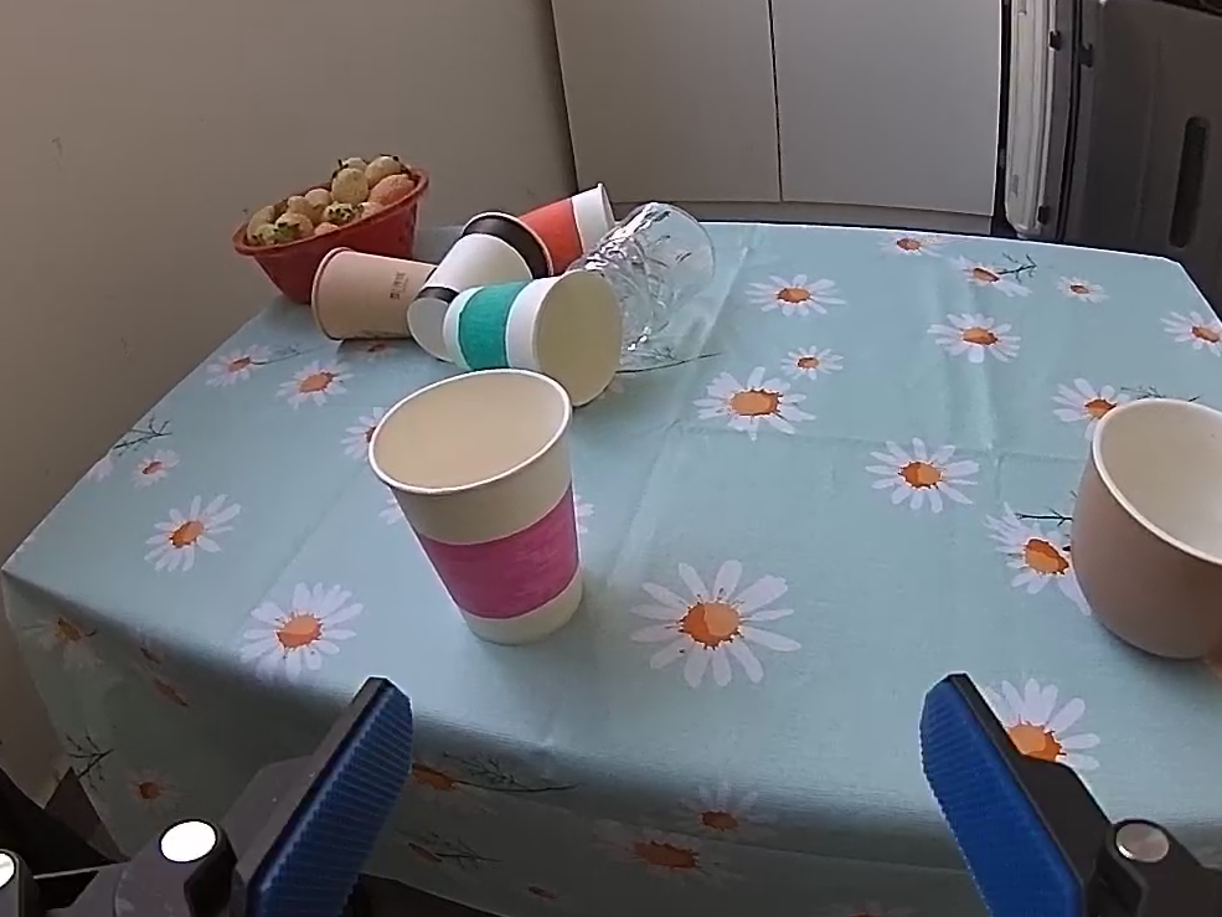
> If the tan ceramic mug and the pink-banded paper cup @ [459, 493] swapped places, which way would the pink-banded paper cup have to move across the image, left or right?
right
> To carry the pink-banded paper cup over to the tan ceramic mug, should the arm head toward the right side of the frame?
yes
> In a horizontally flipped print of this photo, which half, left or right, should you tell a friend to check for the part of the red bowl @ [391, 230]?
right
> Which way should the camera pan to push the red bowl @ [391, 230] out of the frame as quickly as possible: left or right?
right
